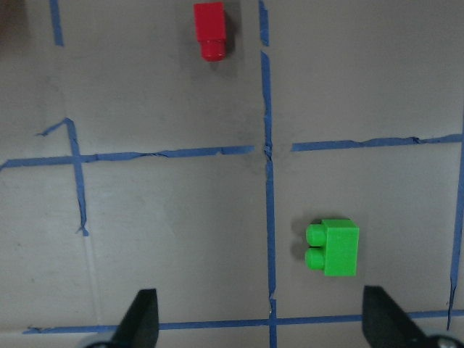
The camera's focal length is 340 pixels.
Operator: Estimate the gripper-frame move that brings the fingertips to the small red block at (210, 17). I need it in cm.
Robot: Left: 3.7 centimetres, up: 19.9 centimetres and forward: 21.6 centimetres.
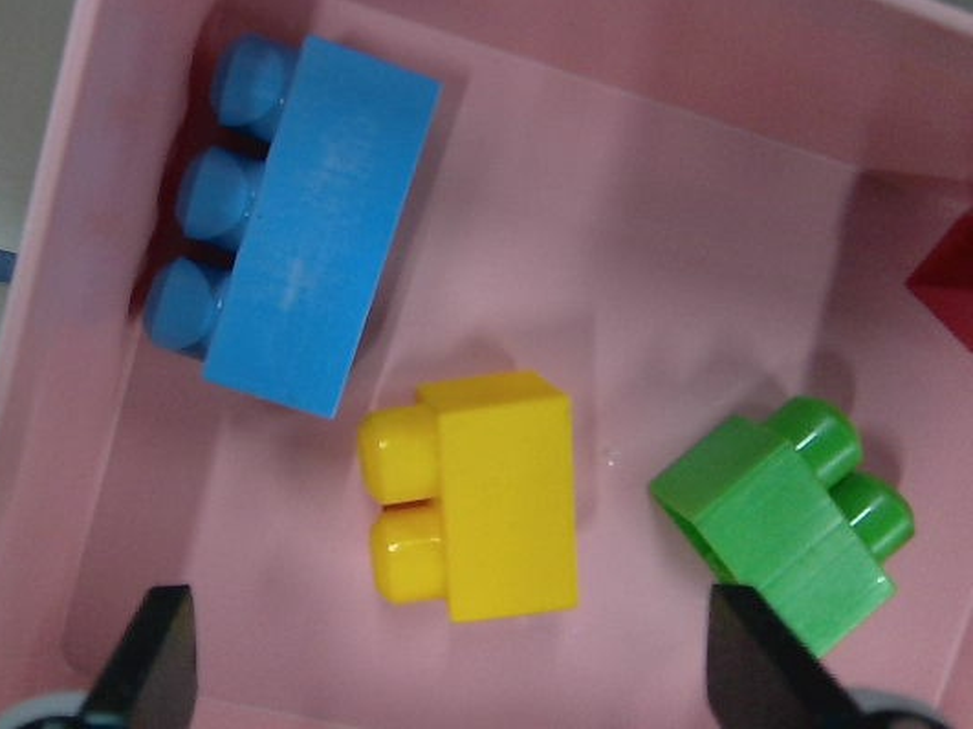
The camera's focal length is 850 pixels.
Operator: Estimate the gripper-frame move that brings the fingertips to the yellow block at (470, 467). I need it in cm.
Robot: Right: 0.9 centimetres, up: 0.0 centimetres and forward: 7.6 centimetres.
